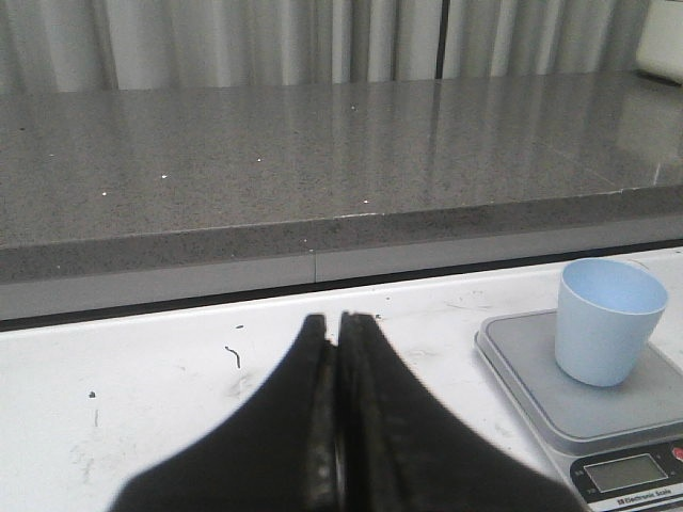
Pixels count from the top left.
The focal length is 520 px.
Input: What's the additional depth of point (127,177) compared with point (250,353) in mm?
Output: About 142 mm.
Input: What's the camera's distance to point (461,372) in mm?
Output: About 488 mm.
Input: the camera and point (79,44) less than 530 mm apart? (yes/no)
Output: No.
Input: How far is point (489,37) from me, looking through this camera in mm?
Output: About 1185 mm.
